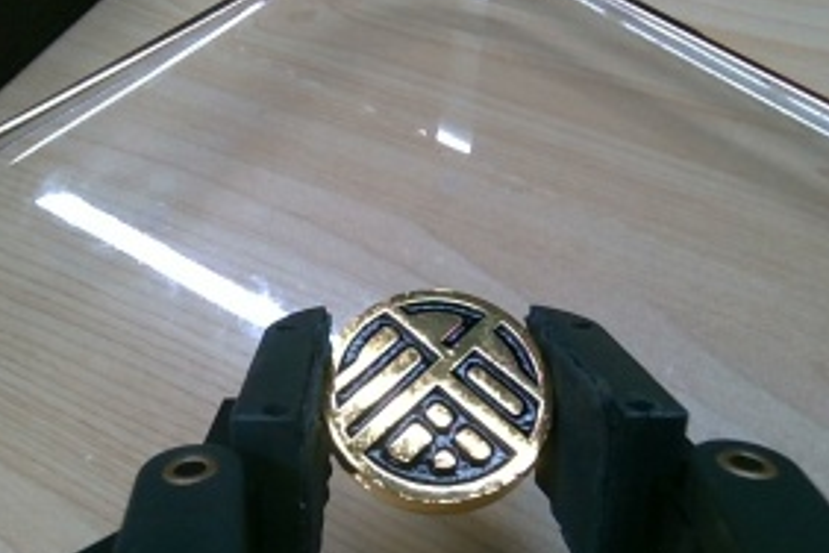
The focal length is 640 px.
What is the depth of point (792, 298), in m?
0.146
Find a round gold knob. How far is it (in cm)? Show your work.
Location: (439, 404)
Endpoints: (330, 401), (548, 401)
Size in pixels = 548 − 330 = 218 px
Real size ≈ 2.9 cm
Distance = focal length × real size ÷ size in pixels = 640 × 2.9 ÷ 218 = 8.5 cm
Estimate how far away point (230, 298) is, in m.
0.159
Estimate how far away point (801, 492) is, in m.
0.063
